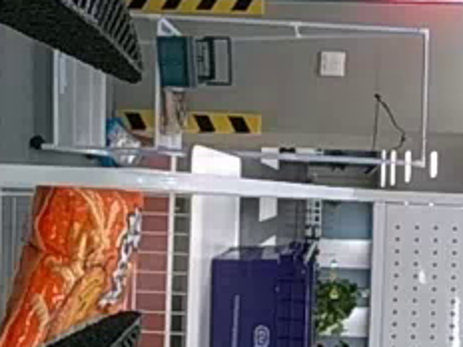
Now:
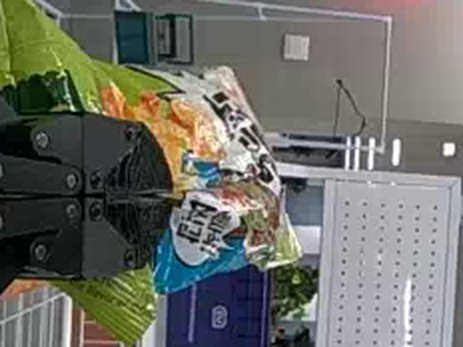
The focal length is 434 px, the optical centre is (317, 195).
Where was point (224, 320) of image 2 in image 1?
[266, 340]
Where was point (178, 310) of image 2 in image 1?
[221, 328]
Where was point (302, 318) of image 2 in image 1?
[340, 333]
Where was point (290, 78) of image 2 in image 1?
[326, 95]
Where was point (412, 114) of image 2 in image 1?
[451, 126]
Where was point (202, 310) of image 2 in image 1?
[244, 329]
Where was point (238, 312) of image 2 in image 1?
[280, 332]
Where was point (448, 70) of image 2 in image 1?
out of view
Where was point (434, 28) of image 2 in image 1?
out of view
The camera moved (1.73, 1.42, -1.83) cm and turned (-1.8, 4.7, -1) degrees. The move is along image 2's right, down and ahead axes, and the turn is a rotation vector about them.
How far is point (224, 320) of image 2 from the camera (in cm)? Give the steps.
Same point in image 1: (266, 340)
Lens distortion: small
Corrected for the turn = (266, 340) rotated by (1.8, -4.7, 1) degrees = (228, 326)
Shift in y = 326 - 320 = 6 px, too small to triangulate
Depth ≈ 144.0 cm
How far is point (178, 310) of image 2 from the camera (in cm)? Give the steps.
Same point in image 1: (221, 328)
Lens distortion: small
Corrected for the turn = (221, 328) rotated by (1.8, -4.7, 1) degrees = (182, 314)
Shift in x = 182 - 178 = 4 px, too small to triangulate
Depth ≈ 145.2 cm
